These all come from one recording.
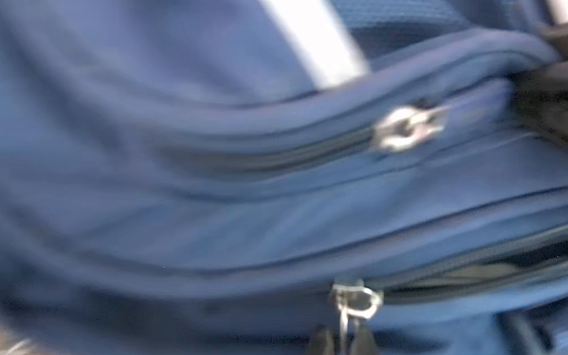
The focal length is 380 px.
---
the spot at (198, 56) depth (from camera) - 8.4 cm.
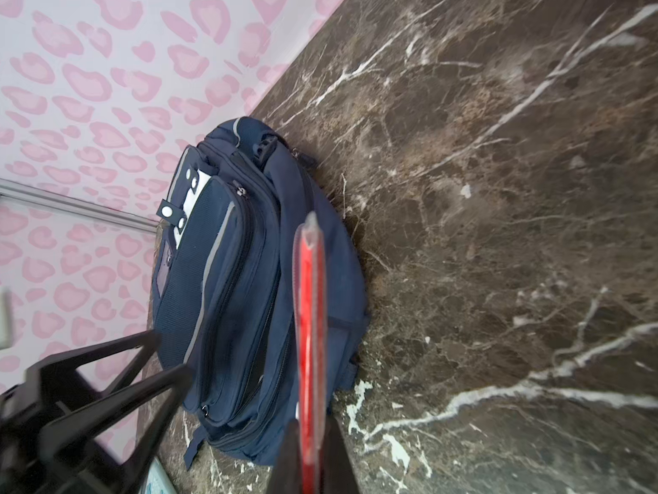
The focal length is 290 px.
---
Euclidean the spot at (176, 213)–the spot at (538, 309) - 43.5 cm.
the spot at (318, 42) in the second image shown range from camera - 44.1 cm.
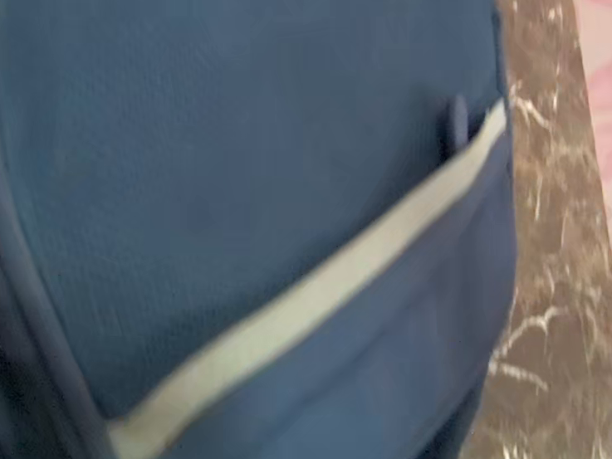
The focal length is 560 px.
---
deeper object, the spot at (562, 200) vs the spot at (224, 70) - The spot at (562, 200).
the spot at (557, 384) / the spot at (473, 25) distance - 35.0 cm.
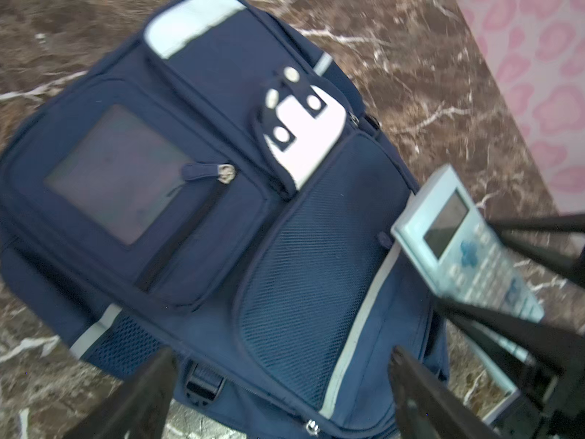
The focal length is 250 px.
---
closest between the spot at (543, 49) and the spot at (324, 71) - The spot at (324, 71).
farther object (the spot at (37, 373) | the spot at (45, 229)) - The spot at (37, 373).
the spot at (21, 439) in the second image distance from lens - 15.3 cm.
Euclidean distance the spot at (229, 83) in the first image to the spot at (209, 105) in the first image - 0.6 cm.
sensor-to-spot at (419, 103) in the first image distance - 8.3 cm.
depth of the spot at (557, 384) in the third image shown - 50.5 cm.
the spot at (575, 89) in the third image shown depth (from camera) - 66.1 cm.
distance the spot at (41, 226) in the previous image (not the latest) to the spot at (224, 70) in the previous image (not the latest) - 5.5 cm.
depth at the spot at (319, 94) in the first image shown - 7.9 cm.
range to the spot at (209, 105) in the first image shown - 8.2 cm.
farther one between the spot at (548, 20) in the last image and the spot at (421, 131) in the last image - The spot at (548, 20) in the last image.
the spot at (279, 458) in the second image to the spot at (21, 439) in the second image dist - 19.5 cm.
